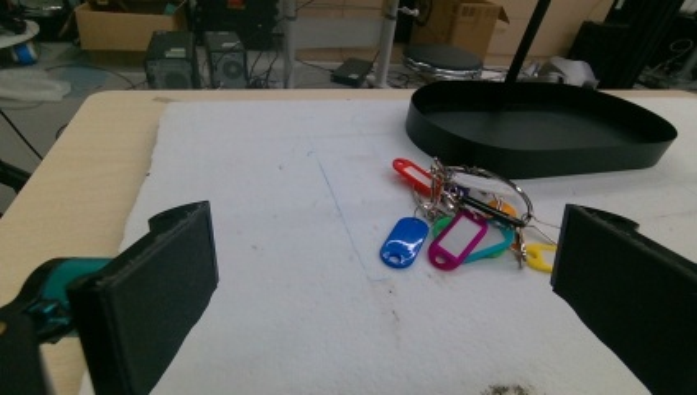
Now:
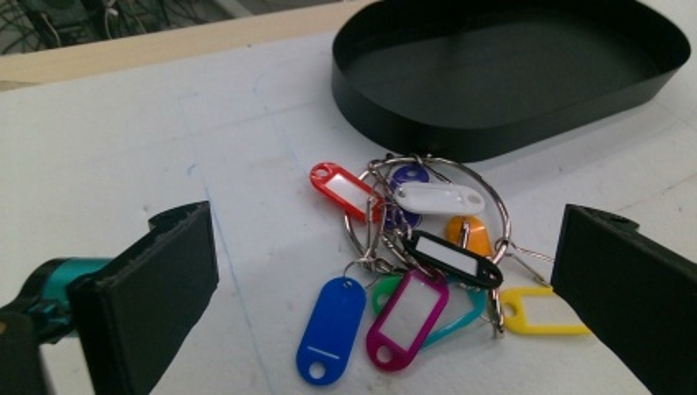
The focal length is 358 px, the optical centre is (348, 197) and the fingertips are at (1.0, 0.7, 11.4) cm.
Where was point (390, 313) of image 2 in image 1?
[445, 236]
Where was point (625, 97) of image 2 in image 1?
[625, 156]
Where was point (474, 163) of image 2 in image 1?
[508, 179]
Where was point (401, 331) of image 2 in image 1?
[453, 246]
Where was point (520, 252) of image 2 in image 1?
[540, 225]
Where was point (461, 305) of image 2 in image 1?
[495, 237]
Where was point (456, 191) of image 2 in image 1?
[494, 182]
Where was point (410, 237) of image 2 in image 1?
[461, 198]
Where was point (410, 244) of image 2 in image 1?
[460, 201]
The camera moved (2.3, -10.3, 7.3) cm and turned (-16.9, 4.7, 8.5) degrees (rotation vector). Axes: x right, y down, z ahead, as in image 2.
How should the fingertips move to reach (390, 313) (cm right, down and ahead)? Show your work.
In image 1: (445, 236)
Lens distortion: small
With the camera's turn undone = (445, 236) rotated by (16.9, -4.7, -8.5) degrees = (412, 117)
Disparity in y = 117 − 313 = -196 px
Pixels from centre = 117 − 197 = -80 px
Depth = (focal length × move down − pixels from centre × move ahead) / disparity = (358 × (-10.3) − (-80) × 7.3) / (-196) = (-3687.4 − (-584)) / (-196) = -3103.4 / (-196) = 15.8 cm
Right of the camera = (x − centre x) × depth / focal length = (390 − 348) × 15.8 / 358 = 1.9 cm
Down from the camera = (y − centre y) × depth / focal length = (313 − 197) × 15.8 / 358 = 5.1 cm
From the fingertips = (right, down, depth) − fingertips = (1.9, 5.1, 15.8) − (1.0, 0.7, 11.4) = (0.9, 4.4, 4.4) cm
Between the fingers? no
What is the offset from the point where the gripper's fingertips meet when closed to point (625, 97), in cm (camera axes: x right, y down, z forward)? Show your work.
In image 1: (625, 156)
Lens distortion: small
With the camera's turn undone = (625, 156) rotated by (16.9, -4.7, -8.5) degrees = (587, 7)
Disparity in y = 7 − 97 = -90 px
Pixels from centre = 7 − 197 = -190 px
Depth = (focal length × move down − pixels from centre × move ahead) / disparity = (358 × (-10.3) − (-190) × 7.3) / (-90) = (-3687.4 − (-1387)) / (-90) = -2300.4 / (-90) = 25.6 cm
Right of the camera ≈ 20.0 cm
Down from the camera ≈ -7.2 cm
From the fingertips = (right, down, depth) − fingertips = (20.0, -7.2, 25.6) − (1.0, 0.7, 11.4) = (19.0, -7.9, 14.2) cm
Between the fingers? no
